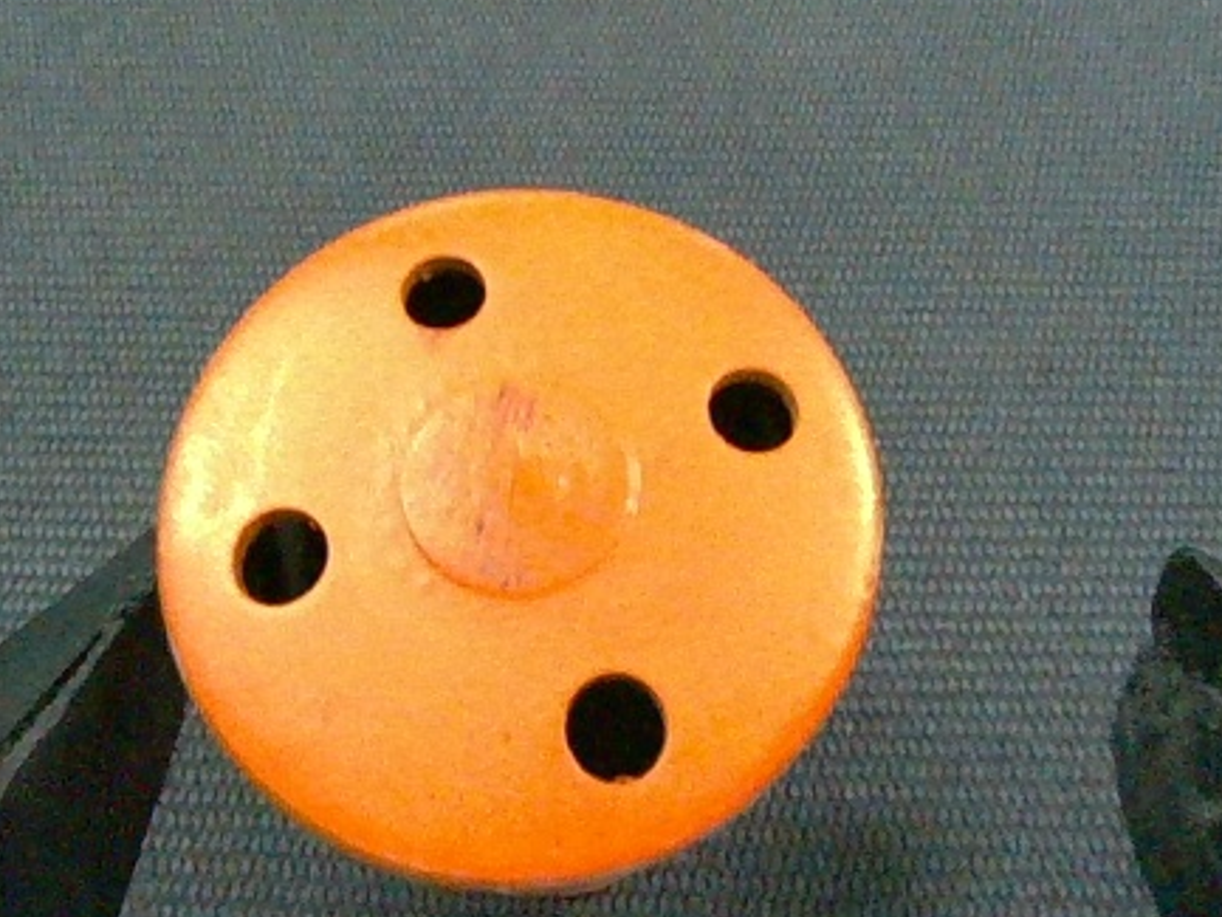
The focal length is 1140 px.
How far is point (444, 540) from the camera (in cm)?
7.2
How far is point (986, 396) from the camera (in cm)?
16.2
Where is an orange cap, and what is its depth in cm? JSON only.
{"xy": [520, 568], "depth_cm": 7.1}
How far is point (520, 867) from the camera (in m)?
0.066
